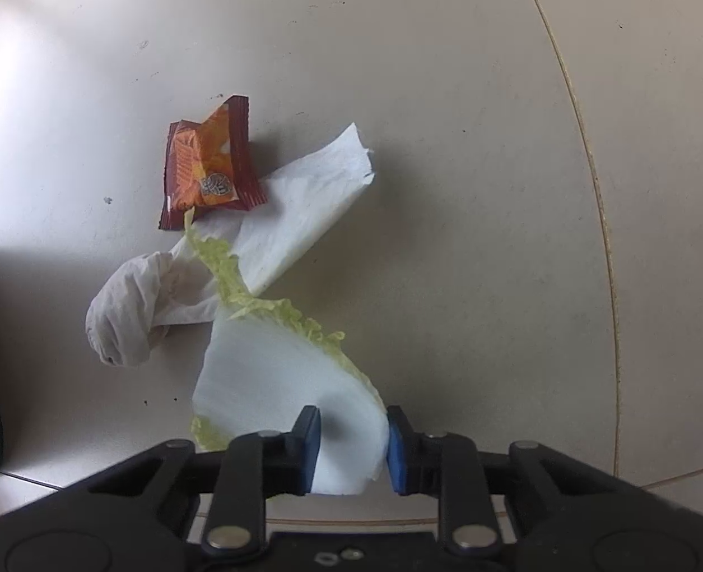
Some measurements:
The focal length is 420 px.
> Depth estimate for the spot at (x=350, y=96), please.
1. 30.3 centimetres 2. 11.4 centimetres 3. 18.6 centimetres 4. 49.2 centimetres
3.
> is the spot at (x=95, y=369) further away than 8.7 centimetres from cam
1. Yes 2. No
1.
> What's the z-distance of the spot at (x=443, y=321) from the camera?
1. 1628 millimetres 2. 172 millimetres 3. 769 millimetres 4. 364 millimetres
2.
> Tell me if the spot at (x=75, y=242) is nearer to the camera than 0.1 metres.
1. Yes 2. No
2.
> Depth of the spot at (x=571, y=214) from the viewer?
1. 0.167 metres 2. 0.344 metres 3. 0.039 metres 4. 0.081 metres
1.
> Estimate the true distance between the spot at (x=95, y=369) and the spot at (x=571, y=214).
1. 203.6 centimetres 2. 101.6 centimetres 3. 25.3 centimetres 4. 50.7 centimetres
3.
